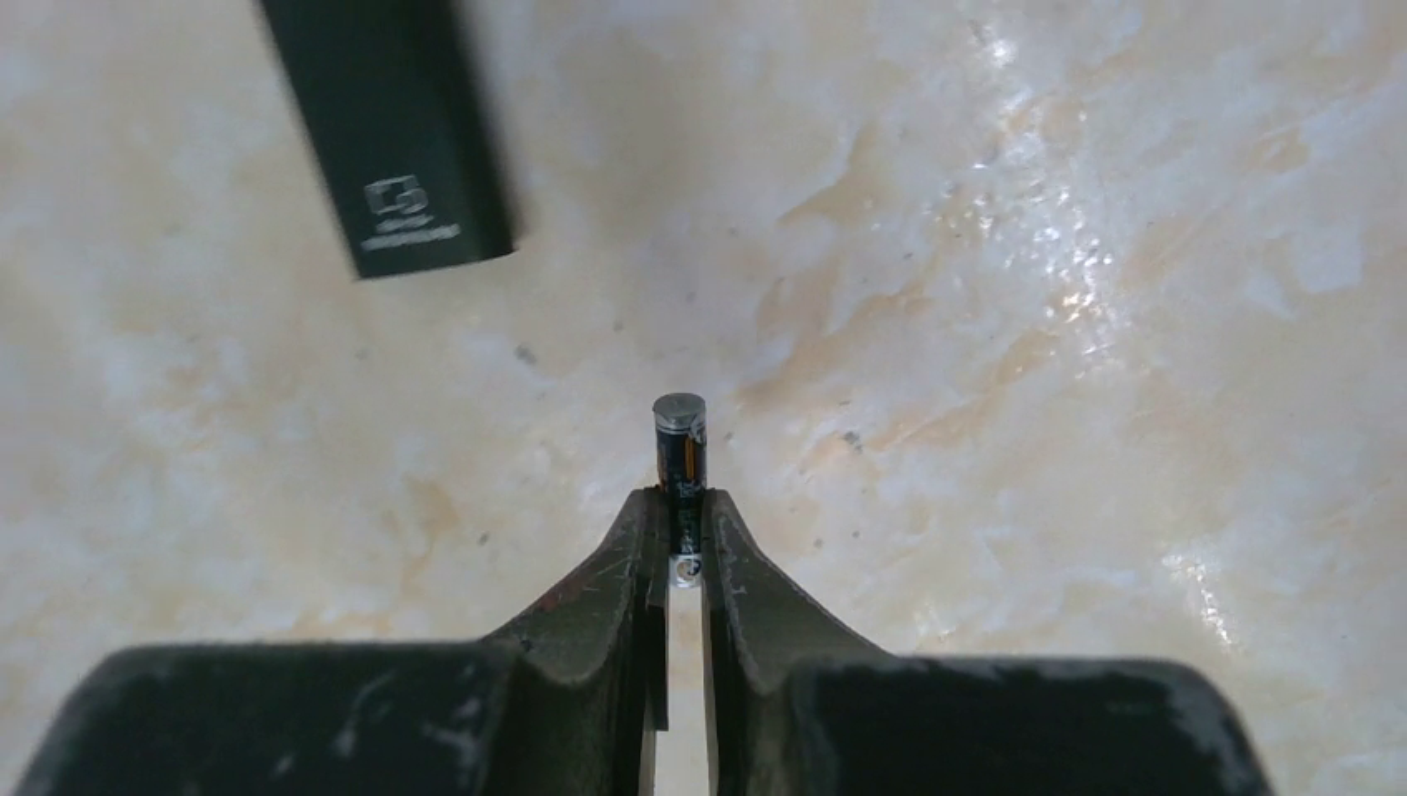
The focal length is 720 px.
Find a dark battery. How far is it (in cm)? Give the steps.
Location: (374, 53)
Opposite edges: (312, 144), (486, 103)
Size in the image = sqrt((486 - 312)**2 + (144 - 103)**2) = 179 px
Physical size ~ 3.8 cm
Depth = focal length * physical size / size in the image = 720 * 3.8 / 179 = 15.3 cm
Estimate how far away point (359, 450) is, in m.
0.20
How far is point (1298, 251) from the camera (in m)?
0.15
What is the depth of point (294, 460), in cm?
20.3
